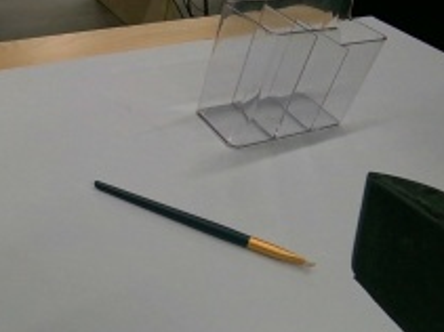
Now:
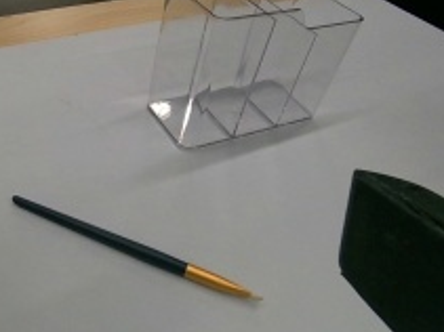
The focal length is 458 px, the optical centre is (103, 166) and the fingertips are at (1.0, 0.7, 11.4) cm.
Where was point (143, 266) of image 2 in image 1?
[209, 238]
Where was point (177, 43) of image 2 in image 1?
[227, 57]
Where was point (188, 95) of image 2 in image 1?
[232, 103]
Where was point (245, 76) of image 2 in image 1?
[287, 87]
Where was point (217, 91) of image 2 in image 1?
[264, 99]
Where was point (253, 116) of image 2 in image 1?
[290, 122]
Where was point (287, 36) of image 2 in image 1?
[324, 52]
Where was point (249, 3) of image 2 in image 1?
[293, 23]
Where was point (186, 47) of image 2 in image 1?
[234, 61]
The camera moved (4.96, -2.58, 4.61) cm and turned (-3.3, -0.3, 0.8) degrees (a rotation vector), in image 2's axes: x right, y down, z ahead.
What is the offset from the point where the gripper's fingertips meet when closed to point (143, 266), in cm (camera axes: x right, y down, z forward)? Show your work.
Match in image 1: (209, 238)
Lens distortion: small
Without the rotation = (209, 238) rotated by (3.3, 0.3, -0.8) degrees = (212, 210)
Disparity in x = 212 - 143 = 69 px
Pixels from centre = 212 - 103 = 109 px
Depth = (focal length * move right - pixels from centre * move ahead) / disparity = (458 * 4.96 - 109 * 4.61) / 69 = (2271.68 - 502.49) / 69 = 1769.19 / 69 = 25.6 cm
Right of the camera = (x - centre x) * depth / focal length = (143 - 103) * 25.6 / 458 = 2.2 cm
Down from the camera = (y - centre y) * depth / focal length = (266 - 166) * 25.6 / 458 = 5.6 cm
Offset = (right, down, depth) - fingertips = (2.2, 5.6, 25.6) - (1.0, 0.7, 11.4) = (1.2, 4.9, 14.2) cm
Between the fingers? no
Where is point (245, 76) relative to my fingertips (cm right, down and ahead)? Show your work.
Match in image 1: (287, 87)
Lens distortion: small
Without the rotation = (287, 87) rotated by (3.3, 0.3, -0.8) degrees = (291, 57)
Disparity in x = 291 - 245 = 46 px
Pixels from centre = 291 - 103 = 188 px
Depth = (focal length * move right - pixels from centre * move ahead) / disparity = (458 * 4.96 - 188 * 4.61) / 46 = (2271.68 - 866.68) / 46 = 1405 / 46 = 30.5 cm
Right of the camera = (x - centre x) * depth / focal length = (245 - 103) * 30.5 / 458 = 9.5 cm
Down from the camera = (y - centre y) * depth / focal length = (76 - 166) * 30.5 / 458 = -6.0 cm
Offset = (right, down, depth) - fingertips = (9.5, -6.0, 30.5) - (1.0, 0.7, 11.4) = (8.5, -6.7, 19.1) cm
Between the fingers? no
